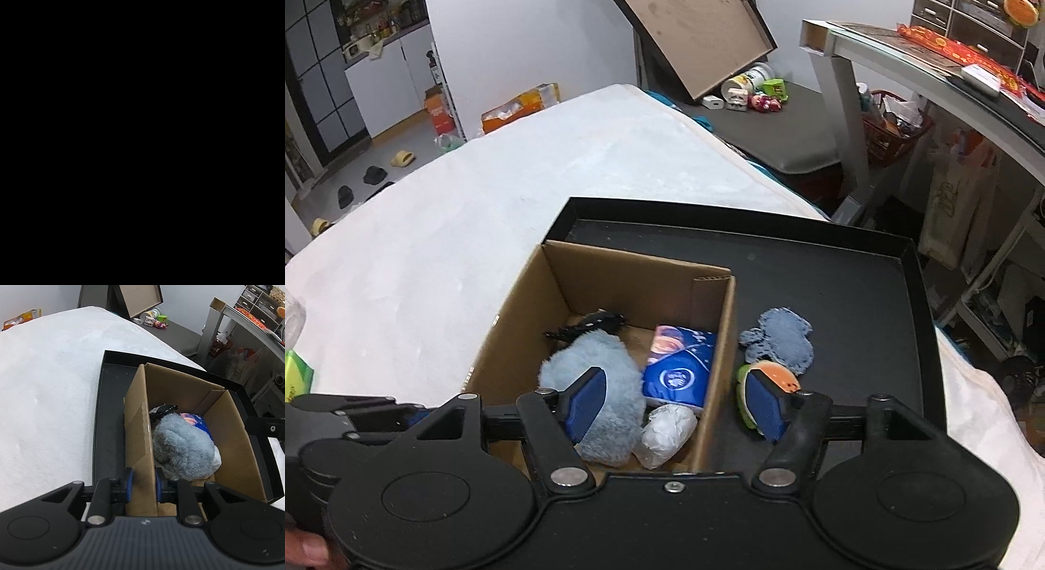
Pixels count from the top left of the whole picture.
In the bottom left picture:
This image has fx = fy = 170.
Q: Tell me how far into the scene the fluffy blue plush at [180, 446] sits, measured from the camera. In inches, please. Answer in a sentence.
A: Along the camera's viewing axis, the fluffy blue plush at [180, 446] is 7.4 in out.
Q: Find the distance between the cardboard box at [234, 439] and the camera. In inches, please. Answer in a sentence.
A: Measured from the camera, the cardboard box at [234, 439] is 8.9 in away.
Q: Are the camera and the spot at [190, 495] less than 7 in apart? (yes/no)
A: yes
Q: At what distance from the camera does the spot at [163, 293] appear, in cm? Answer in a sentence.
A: The z-distance from the camera to the spot at [163, 293] is 78.5 cm.
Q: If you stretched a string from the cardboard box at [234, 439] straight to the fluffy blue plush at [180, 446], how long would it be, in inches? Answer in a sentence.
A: The 3D distance between the cardboard box at [234, 439] and the fluffy blue plush at [180, 446] comes to 4.1 in.
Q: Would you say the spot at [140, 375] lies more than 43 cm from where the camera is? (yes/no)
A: no
